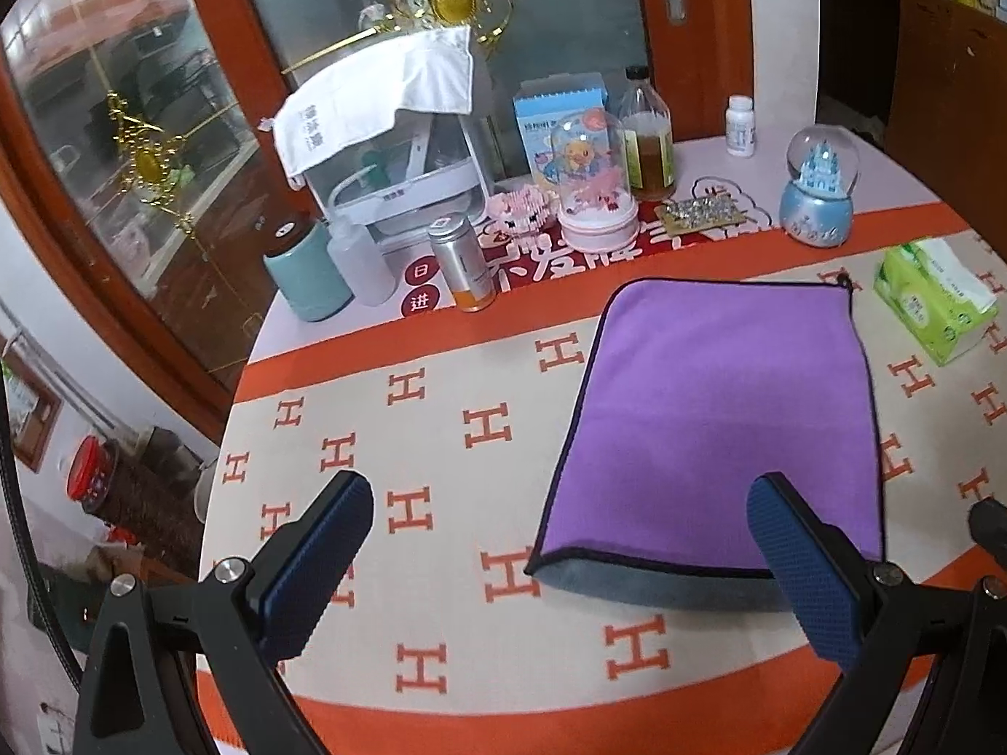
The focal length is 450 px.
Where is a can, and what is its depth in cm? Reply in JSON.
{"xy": [464, 264], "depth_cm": 49.3}
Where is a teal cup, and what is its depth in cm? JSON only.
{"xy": [303, 271], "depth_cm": 53.6}
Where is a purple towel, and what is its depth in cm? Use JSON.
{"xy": [719, 410], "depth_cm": 38.9}
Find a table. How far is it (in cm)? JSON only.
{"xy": [413, 657], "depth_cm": 29.5}
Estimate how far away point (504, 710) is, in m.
0.259
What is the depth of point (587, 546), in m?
0.336
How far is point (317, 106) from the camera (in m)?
0.475
